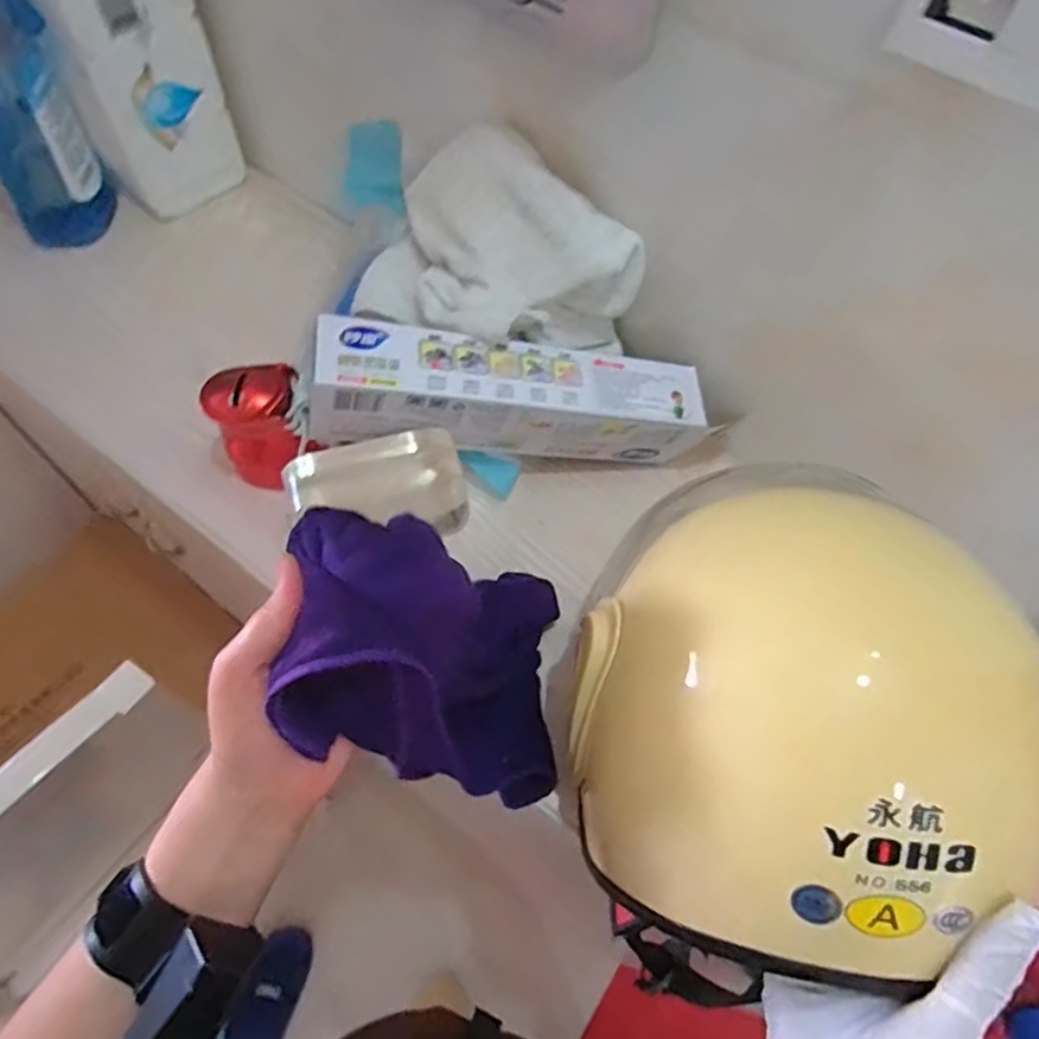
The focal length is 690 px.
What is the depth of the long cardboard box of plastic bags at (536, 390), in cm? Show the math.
Endpoints: (310, 379), (705, 406)
Actual span ~ 29.7 cm
Span in pixels = sqrt((705 - 310)**2 + (406 - 379)**2) = 396 px
Depth = focal length * actual span / span in pixels = 690 * 29.7 / 396 = 51.8 cm
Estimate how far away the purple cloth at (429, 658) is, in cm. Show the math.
Endpoints: (410, 515), (410, 780)
Actual span ~ 15.2 cm
Span in pixels = 780 - 515 = 265 px
Depth = focal length * actual span / span in pixels = 690 * 15.2 / 265 = 39.6 cm
